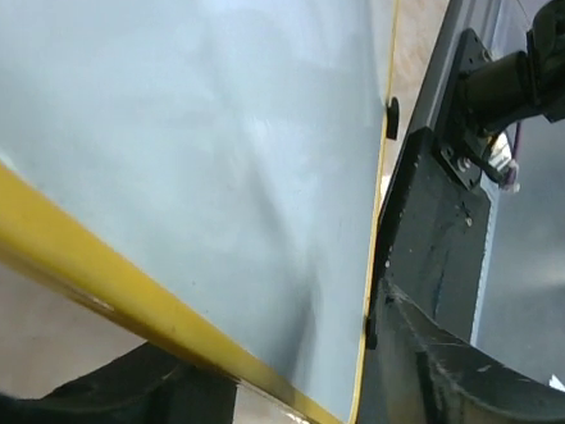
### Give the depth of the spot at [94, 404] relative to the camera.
6.5 centimetres

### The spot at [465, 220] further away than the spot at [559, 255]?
no

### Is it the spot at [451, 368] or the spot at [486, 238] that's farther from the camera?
the spot at [486, 238]

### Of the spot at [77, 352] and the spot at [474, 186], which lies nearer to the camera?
the spot at [77, 352]

